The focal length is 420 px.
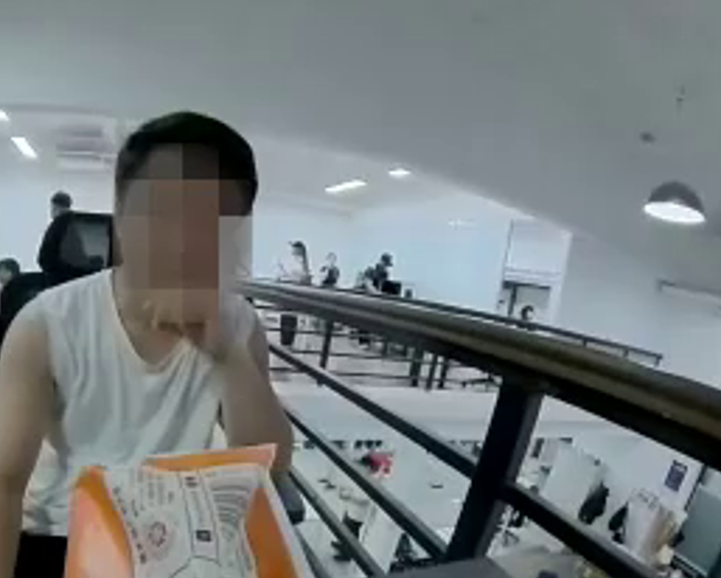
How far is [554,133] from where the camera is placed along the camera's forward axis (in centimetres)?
422.3

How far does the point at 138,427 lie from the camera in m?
0.59

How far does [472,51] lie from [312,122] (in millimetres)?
1522

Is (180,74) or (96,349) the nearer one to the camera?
(96,349)

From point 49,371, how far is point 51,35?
10.375 ft

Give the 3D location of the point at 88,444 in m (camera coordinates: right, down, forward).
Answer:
(-0.428, 0.238, 0.550)

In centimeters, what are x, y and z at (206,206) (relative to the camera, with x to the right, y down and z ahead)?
(-18.5, -11.0, 52.1)

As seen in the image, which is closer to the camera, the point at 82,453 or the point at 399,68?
the point at 82,453

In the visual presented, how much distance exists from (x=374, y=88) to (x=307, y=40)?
0.62 metres

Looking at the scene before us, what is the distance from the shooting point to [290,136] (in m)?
3.29

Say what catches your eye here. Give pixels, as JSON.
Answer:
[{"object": "tissue pack", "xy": [180, 534]}]

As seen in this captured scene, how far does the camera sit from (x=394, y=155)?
3.69m

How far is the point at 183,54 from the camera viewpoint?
2843 millimetres

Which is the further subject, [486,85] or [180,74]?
[486,85]

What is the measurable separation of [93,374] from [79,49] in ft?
10.12

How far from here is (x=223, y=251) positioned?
21.31 inches

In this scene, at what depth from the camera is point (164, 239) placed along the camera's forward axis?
20.07 inches

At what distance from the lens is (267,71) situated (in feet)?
10.22
